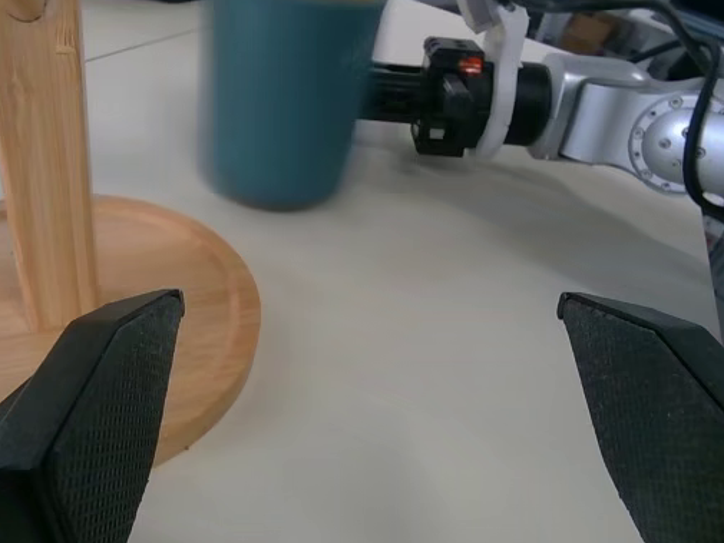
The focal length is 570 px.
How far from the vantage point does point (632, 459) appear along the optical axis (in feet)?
0.262

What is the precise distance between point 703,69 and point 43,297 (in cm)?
32.1

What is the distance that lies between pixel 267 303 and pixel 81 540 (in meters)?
0.179

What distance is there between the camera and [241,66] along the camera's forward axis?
0.241 meters

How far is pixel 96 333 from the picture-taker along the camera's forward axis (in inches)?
2.88

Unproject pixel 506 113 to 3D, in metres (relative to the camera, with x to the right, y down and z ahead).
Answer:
(0.080, -0.088, 0.318)

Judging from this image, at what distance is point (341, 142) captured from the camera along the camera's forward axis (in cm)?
27.3

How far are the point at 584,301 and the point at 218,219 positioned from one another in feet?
0.655

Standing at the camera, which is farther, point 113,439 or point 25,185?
point 25,185

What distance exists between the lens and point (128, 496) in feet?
0.246

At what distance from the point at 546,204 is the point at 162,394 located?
12.93 inches

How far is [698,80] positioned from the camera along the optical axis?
1.001ft

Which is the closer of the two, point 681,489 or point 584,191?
point 681,489

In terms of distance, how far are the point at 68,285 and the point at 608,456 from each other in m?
0.152

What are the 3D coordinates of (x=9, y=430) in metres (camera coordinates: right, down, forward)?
(-0.038, 0.017, 0.058)

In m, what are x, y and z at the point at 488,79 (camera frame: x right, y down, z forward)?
(0.070, -0.107, 0.316)

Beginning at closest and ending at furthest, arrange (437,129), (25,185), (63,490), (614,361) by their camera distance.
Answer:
1. (63,490)
2. (614,361)
3. (25,185)
4. (437,129)

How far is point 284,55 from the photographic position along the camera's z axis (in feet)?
0.767

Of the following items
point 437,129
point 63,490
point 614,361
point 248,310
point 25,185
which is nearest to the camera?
point 63,490

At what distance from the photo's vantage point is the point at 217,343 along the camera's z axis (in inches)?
7.42

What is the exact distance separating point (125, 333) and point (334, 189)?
0.743ft

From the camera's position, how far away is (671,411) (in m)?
0.074
